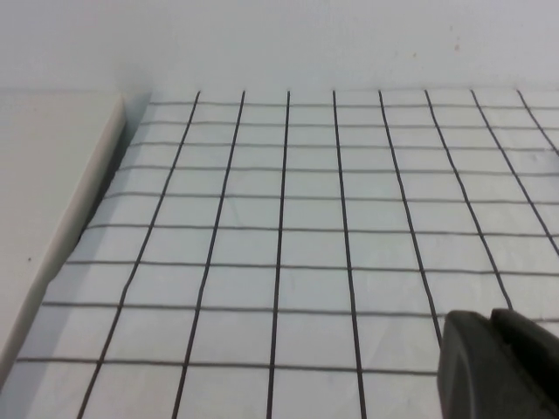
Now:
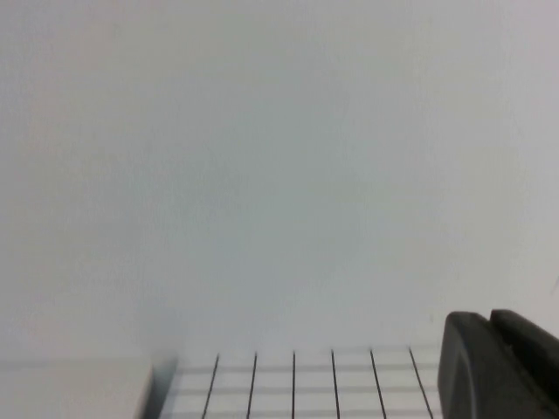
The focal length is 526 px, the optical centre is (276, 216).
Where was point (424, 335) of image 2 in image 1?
[447, 69]
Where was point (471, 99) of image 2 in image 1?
out of view
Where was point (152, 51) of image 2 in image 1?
out of view
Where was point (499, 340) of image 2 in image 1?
on the gripper
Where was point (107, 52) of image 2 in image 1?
out of view
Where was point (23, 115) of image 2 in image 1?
out of view
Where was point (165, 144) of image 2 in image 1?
out of view
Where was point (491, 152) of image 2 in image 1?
out of view
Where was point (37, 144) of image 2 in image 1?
out of view
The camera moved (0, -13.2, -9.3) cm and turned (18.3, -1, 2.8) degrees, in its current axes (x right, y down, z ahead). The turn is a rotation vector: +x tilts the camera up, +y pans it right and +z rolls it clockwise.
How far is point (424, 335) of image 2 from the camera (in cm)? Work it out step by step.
Same point in image 1: (447, 69)
Lens distortion: small
Without the rotation = (447, 69) rotated by (-18.3, 1, -2.8) degrees = (447, 232)
Parallax in y = 232 − 335 = -103 px
Pixels from centre = 232 − 216 = 16 px
Depth = (focal length × move down − pixels from centre × move ahead) / parallax = (526 × (-13.2) − 16 × (-9.3)) / (-103) = (-6943.2 − (-148.8)) / (-103) = -6794.4 / (-103) = 66.0 cm
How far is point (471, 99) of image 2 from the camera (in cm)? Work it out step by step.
Same point in image 1: out of view, so can't triangulate
Depth ≈ 54.2 cm
